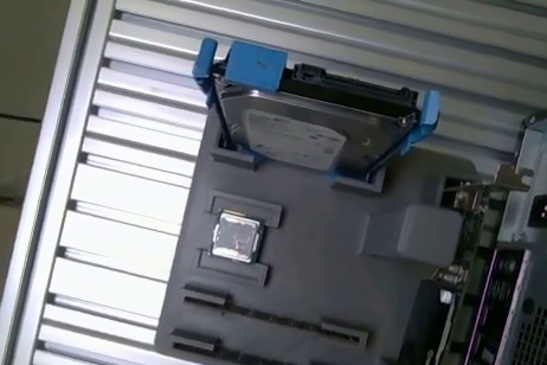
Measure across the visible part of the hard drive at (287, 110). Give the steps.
Actual span ≈ 11.1 cm
Opposite edges: (202, 88), (412, 144)
Apparent span = √((412 - 202)² + (144 - 88)²) = 217 px
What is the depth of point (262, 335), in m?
0.370
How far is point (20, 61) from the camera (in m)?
1.160
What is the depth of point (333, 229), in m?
0.368
